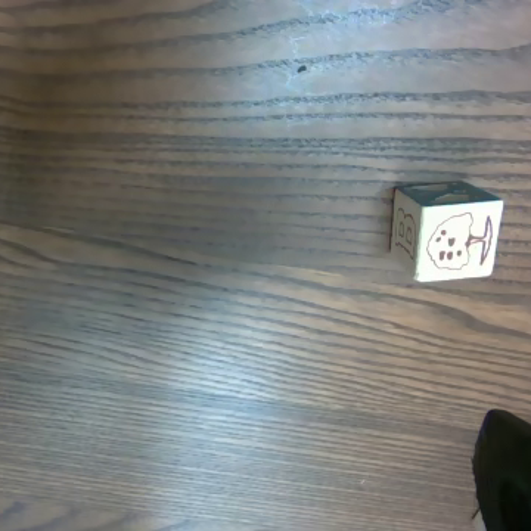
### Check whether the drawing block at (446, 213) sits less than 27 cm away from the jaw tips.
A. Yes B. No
A

